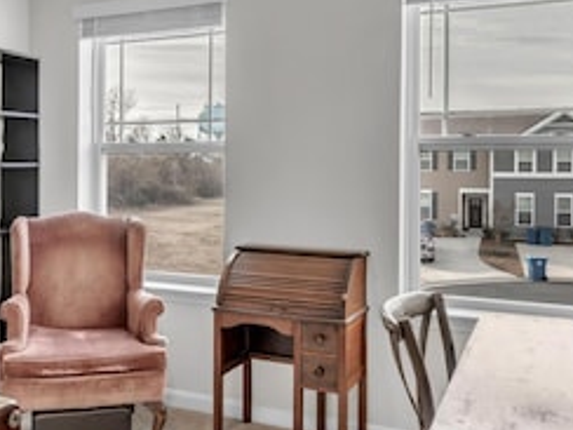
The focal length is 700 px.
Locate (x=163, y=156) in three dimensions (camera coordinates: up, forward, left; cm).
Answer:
(35, 403, 74)

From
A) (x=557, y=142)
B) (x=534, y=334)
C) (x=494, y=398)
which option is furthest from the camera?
(x=557, y=142)

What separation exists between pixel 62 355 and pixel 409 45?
2.18 meters

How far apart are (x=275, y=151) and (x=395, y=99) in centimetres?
66

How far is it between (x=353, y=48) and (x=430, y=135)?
22.4 inches

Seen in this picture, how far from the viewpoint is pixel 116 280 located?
3.51 m

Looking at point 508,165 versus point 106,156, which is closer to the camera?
point 508,165

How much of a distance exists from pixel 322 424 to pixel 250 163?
4.45 ft

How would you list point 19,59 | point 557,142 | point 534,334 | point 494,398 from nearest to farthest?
point 494,398 < point 534,334 < point 557,142 < point 19,59

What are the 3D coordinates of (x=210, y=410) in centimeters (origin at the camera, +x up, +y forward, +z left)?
(-106, 386, 44)

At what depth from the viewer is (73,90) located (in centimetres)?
405

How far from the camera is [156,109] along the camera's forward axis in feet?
13.2

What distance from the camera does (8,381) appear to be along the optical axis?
114 inches

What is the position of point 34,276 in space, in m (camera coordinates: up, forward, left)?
(-0.30, 3.41, 1.28)

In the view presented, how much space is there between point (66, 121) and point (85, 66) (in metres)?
0.35

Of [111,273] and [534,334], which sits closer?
[534,334]

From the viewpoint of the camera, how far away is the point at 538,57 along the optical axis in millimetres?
3337

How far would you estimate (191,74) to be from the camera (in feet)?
12.9

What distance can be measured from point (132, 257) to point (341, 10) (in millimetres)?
1622

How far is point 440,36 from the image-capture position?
3.46 metres

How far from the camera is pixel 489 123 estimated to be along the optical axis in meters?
3.40

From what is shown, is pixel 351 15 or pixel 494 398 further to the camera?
pixel 351 15

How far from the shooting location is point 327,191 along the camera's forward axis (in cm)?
359
